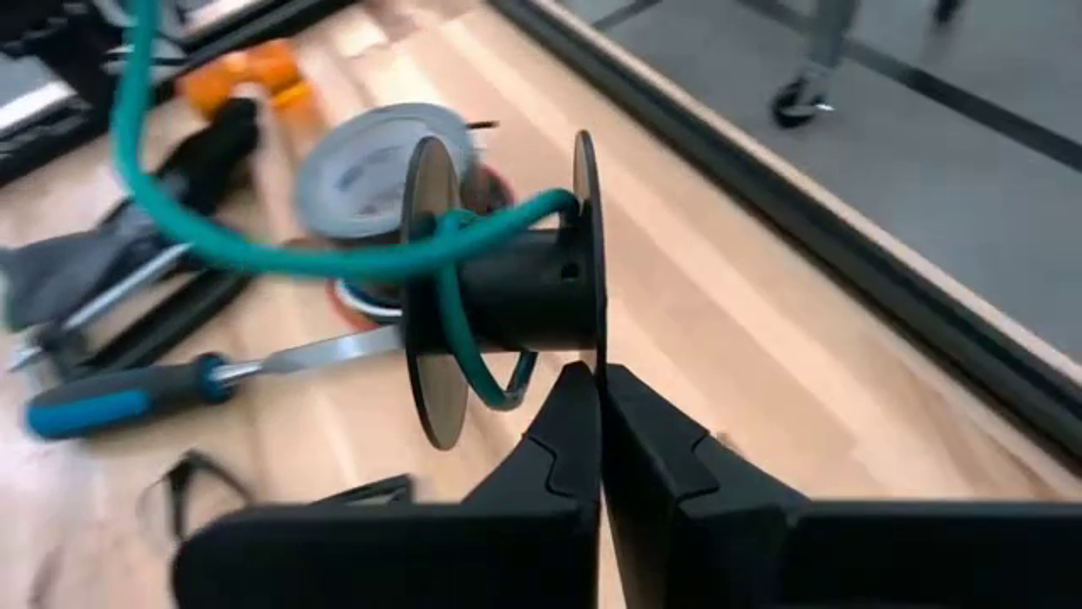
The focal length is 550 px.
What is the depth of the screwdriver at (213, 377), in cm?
33.0
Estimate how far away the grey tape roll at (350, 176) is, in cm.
31.2
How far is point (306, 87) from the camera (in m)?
0.504
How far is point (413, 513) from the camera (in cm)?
3.4
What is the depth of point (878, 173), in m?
1.308
